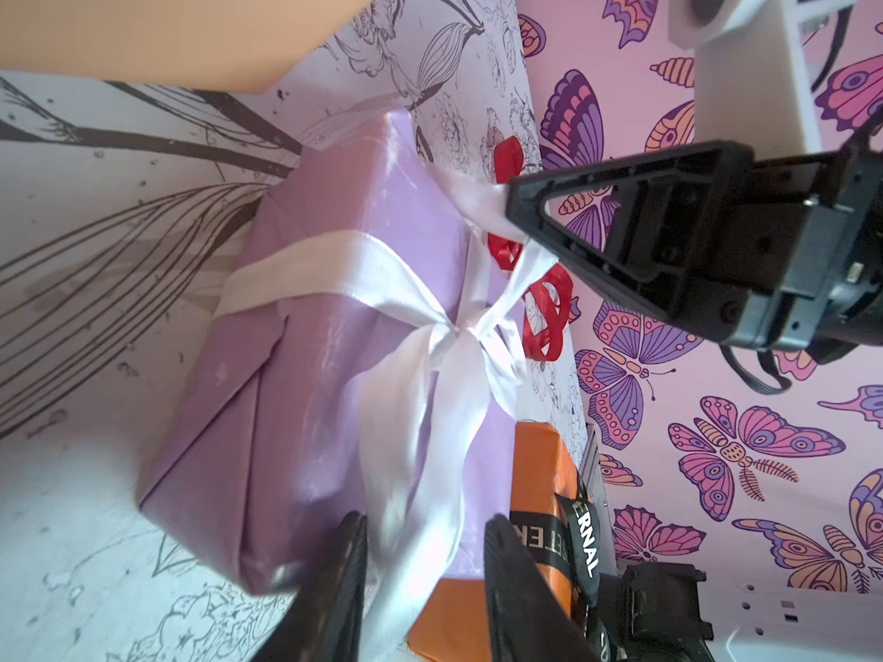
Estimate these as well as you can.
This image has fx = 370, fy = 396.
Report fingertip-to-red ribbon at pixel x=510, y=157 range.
The red ribbon at pixel x=510, y=157 sits 39.3 cm from the gripper's fingertips.
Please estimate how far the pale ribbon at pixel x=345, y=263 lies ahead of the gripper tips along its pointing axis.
The approach depth from the fingertips to the pale ribbon at pixel x=345, y=263 is about 4.2 cm.
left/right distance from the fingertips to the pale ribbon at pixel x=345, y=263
The left-right offset of the pale ribbon at pixel x=345, y=263 with respect to the end effector is 2.5 cm to the left.
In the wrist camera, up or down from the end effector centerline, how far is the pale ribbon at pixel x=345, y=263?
In the tool frame, the up-or-down offset from the tool line to the pale ribbon at pixel x=345, y=263 is 5.4 cm up.
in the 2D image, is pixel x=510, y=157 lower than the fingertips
No.
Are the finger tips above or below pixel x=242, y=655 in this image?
The finger tips appear above pixel x=242, y=655 in the image.
